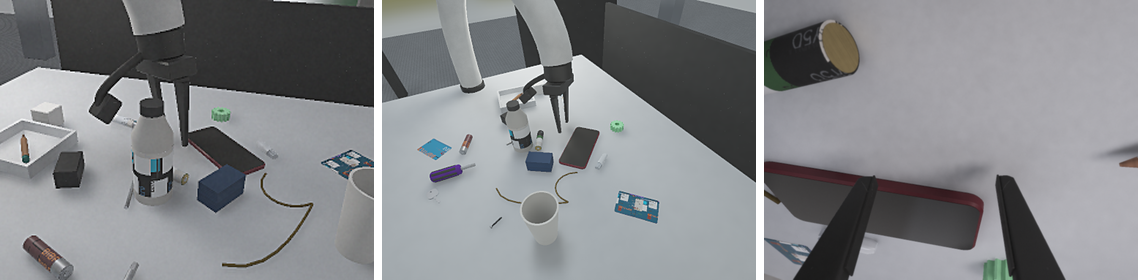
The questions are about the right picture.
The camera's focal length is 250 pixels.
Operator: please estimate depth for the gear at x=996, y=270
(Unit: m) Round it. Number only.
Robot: 0.21
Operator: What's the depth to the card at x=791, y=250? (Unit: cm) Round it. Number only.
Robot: 31
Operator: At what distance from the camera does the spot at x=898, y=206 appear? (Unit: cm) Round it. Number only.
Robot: 16
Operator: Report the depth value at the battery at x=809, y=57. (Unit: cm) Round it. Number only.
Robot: 8
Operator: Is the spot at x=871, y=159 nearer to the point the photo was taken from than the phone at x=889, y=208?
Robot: yes
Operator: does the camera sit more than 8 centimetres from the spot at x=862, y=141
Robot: yes
